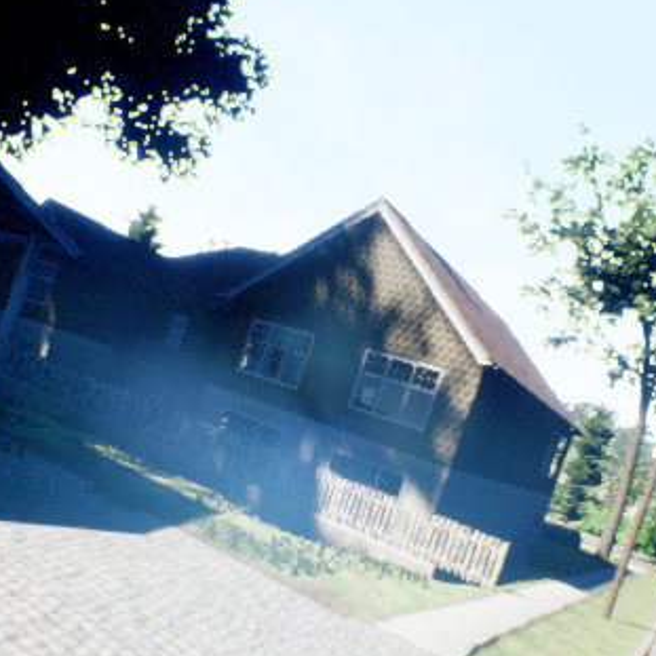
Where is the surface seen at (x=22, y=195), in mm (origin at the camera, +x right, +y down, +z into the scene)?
(-5820, -2442, 13092)

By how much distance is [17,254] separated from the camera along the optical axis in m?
33.9

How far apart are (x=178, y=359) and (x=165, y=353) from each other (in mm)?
1067

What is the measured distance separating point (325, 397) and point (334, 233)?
577cm

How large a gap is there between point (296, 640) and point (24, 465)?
755cm

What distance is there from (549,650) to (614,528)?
97.8 feet

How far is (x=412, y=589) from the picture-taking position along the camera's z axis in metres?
13.7

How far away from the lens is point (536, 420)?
27.1 metres

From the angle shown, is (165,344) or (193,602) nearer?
(193,602)

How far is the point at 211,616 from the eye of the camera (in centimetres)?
833

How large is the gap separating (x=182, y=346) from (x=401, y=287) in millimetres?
14818

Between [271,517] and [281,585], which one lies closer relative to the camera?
[281,585]

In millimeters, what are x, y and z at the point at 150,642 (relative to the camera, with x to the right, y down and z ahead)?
(-1948, 3452, 6975)

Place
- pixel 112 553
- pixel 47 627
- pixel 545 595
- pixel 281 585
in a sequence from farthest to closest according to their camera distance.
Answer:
pixel 545 595, pixel 281 585, pixel 112 553, pixel 47 627

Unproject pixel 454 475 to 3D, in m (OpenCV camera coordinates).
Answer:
(3.93, 4.70, 20.79)

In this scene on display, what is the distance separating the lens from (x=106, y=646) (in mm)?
6529

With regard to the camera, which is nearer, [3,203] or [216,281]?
[3,203]

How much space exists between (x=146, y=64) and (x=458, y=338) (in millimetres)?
24520

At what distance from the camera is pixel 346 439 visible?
22152 mm

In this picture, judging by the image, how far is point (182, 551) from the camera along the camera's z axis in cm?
1086

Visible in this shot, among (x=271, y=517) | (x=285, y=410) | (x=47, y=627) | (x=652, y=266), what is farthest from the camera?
(x=652, y=266)

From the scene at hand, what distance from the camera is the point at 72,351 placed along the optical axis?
32096 mm

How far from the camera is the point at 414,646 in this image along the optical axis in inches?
377
